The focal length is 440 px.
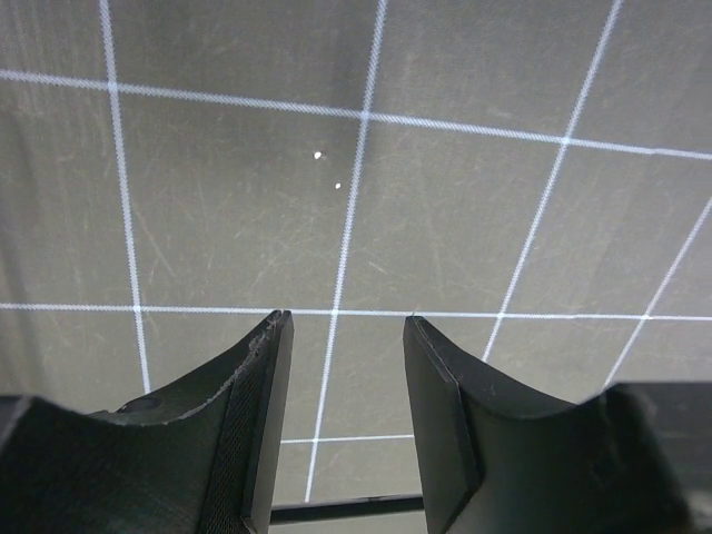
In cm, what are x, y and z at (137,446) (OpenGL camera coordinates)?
(-2.3, -1.9, -4.6)

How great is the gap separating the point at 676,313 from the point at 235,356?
1.033 ft

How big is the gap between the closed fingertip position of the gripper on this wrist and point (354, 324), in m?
0.11

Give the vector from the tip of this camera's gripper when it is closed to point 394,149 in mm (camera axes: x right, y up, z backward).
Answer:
(21, 75, -57)

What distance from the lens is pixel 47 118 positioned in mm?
176

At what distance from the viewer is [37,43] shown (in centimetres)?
16.3

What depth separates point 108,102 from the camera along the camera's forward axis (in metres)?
0.18

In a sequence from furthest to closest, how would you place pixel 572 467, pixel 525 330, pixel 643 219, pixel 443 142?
1. pixel 525 330
2. pixel 643 219
3. pixel 443 142
4. pixel 572 467

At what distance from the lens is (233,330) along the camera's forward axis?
0.24 m

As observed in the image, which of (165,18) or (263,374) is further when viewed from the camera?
(165,18)

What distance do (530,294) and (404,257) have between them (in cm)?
8.7

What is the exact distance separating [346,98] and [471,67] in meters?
0.06

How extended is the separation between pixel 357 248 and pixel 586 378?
0.683 feet

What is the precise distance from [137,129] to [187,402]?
15.0 centimetres

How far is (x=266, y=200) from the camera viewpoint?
8.22 inches

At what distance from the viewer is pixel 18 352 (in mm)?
227

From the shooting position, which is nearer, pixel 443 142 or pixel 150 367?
pixel 443 142

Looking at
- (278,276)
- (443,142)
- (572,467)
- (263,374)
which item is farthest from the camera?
(278,276)

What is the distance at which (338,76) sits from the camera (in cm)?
18.6

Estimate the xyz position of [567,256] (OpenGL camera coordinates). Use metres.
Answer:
(0.124, 0.008, -0.256)

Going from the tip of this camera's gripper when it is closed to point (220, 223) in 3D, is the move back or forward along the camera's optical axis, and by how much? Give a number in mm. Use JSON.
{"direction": "forward", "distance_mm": 61}

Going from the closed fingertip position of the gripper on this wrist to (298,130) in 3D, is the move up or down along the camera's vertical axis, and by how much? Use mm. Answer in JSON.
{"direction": "up", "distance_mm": 80}

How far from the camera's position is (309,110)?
191 millimetres

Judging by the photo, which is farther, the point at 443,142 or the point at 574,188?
the point at 574,188

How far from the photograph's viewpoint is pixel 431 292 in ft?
0.83

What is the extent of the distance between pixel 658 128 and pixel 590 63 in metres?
0.06

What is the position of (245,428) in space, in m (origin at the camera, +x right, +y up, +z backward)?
(-0.022, -0.032, -0.086)
